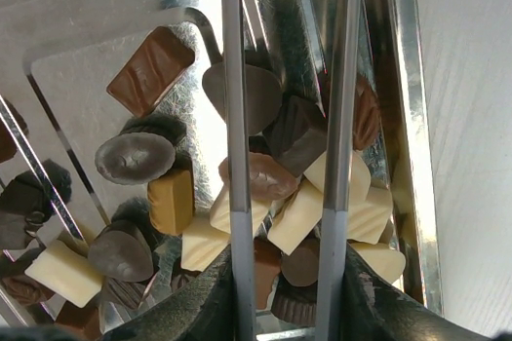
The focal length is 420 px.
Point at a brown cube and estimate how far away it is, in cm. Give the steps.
Position in the image: (160, 60)
Edge pixels: (124, 104), (178, 39)
Apparent size = √((178 − 124)² + (104 − 39)²) = 85 px
Actual size ≈ 3.6 cm
Depth = focal length × actual size ÷ apparent size = 420 × 3.6 ÷ 85 = 17.8 cm
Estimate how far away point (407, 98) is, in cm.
18.5
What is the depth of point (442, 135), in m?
0.203
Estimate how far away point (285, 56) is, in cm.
18.4
